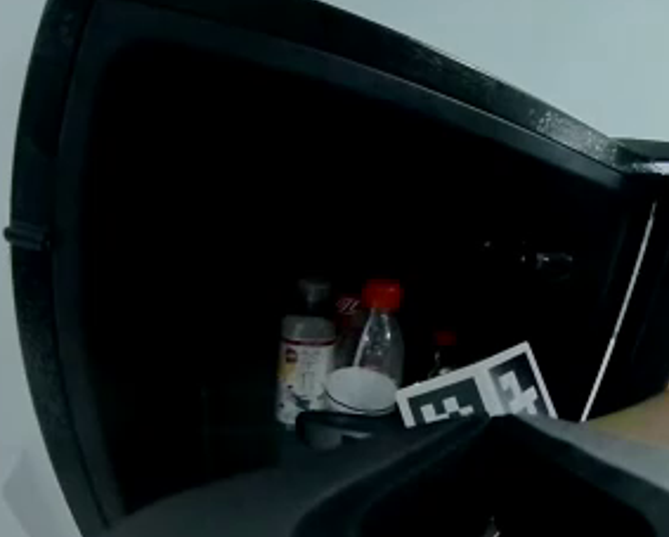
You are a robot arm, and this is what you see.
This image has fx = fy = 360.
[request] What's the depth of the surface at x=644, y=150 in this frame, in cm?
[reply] The depth is 18.1 centimetres.
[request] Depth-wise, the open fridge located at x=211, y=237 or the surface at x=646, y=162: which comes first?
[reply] The surface at x=646, y=162, it seems.
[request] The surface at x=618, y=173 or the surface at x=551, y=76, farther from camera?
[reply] The surface at x=551, y=76 sits farther back.
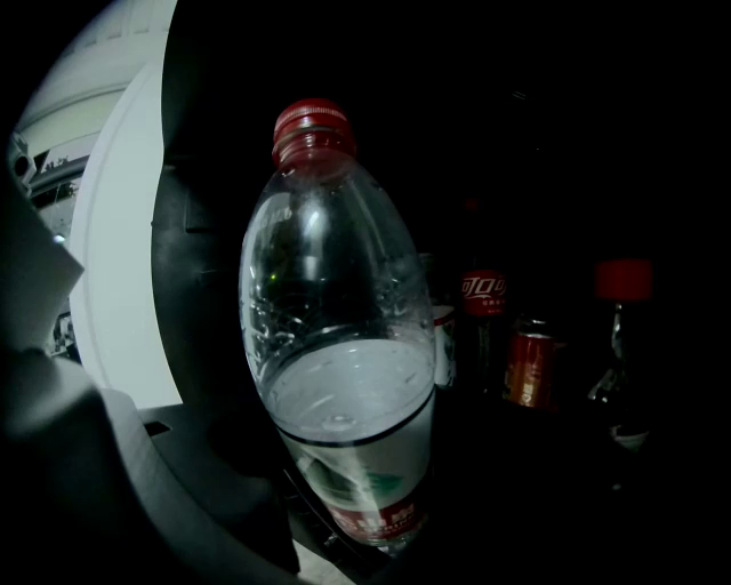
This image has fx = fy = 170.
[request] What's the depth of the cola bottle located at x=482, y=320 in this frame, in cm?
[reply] The depth is 15.2 centimetres.
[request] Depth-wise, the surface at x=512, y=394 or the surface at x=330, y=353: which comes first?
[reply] The surface at x=330, y=353, it seems.
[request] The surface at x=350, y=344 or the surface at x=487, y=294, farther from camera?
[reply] The surface at x=487, y=294 sits farther back.
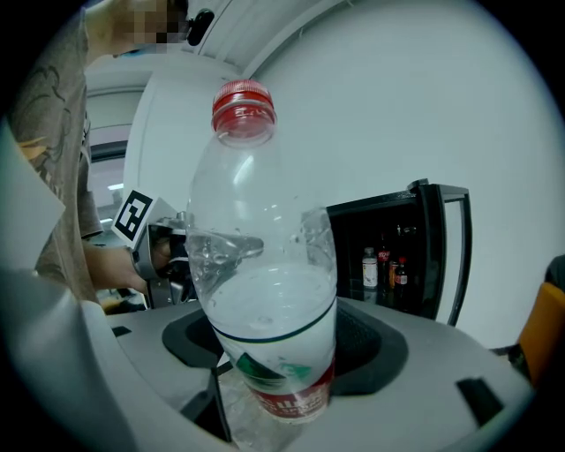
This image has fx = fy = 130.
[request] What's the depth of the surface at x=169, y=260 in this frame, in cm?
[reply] The depth is 15.6 centimetres.
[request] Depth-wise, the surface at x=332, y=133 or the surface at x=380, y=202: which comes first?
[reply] The surface at x=380, y=202, it seems.
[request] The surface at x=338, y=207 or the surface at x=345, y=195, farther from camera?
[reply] The surface at x=345, y=195 sits farther back.
